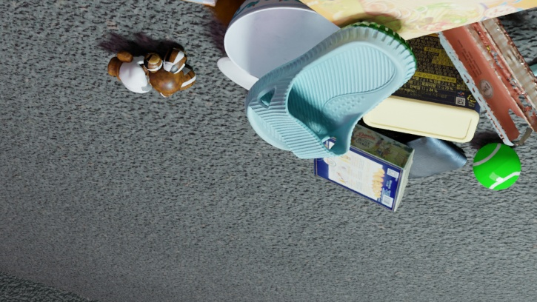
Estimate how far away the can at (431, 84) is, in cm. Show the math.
Opposite edges: (362, 118), (479, 117)
True span ~ 13.6 cm
Apparent span = sqrt((479 - 362)**2 + (118 - 117)**2) = 117 px
Focal length ~ 680 px
Depth = focal length * true span / apparent span = 680 * 13.6 / 117 = 79.0 cm
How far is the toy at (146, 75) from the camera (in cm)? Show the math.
Opposite edges: (107, 73), (192, 68)
True span ~ 12.0 cm
Apparent span = sqrt((192 - 107)**2 + (73 - 68)**2) = 85 px
Depth = focal length * true span / apparent span = 680 * 12.0 / 85 = 96.0 cm
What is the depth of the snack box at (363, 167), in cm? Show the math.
Opposite edges: (314, 160), (400, 201)
True span ~ 14.3 cm
Apparent span = sqrt((400 - 314)**2 + (201 - 160)**2) = 95 px
Depth = focal length * true span / apparent span = 680 * 14.3 / 95 = 102.4 cm
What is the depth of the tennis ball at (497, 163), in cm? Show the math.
Opposite edges: (472, 166), (521, 166)
True span ~ 6.8 cm
Apparent span = 521 - 472 = 49 px
Depth = focal length * true span / apparent span = 680 * 6.8 / 49 = 94.4 cm
